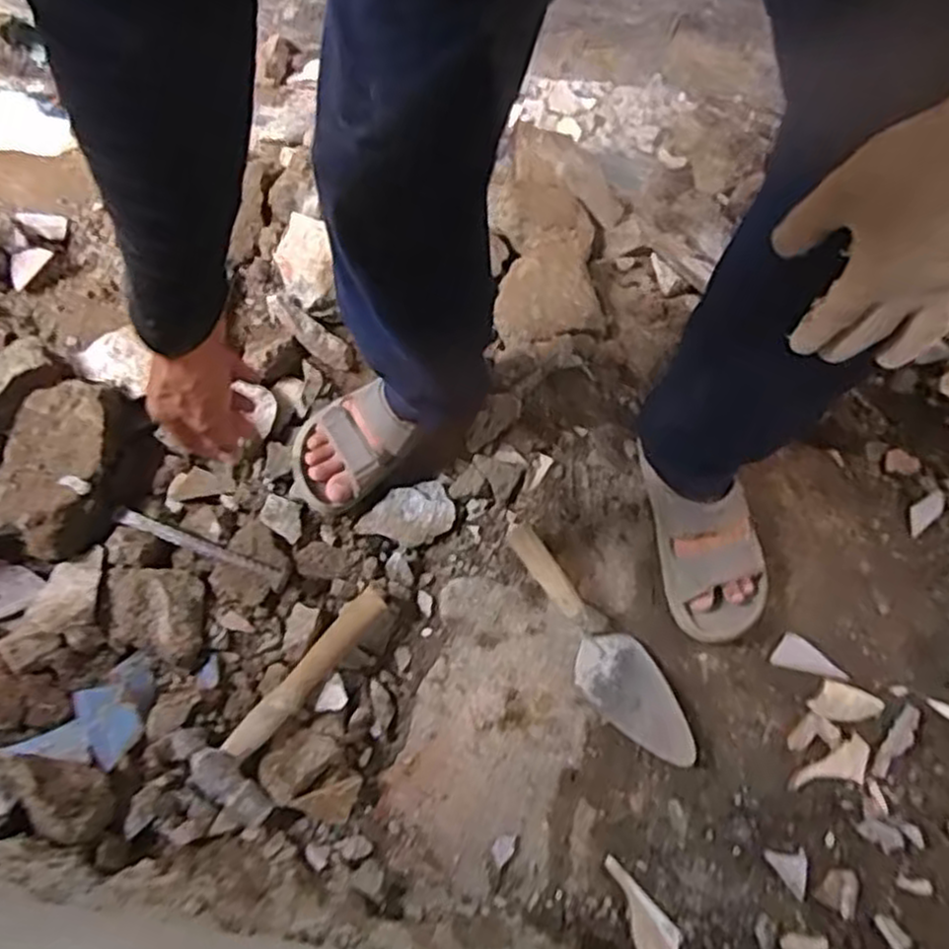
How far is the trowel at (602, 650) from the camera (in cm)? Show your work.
Opposite edges: (506, 534), (692, 766)
Actual size ≈ 34.6 cm
Apparent size = √((692 − 506)² + (766 − 534)²) = 297 px
Focal length ≈ 770 px
Depth = focal length × actual size ÷ apparent size = 770 × 34.6 ÷ 297 = 89.7 cm
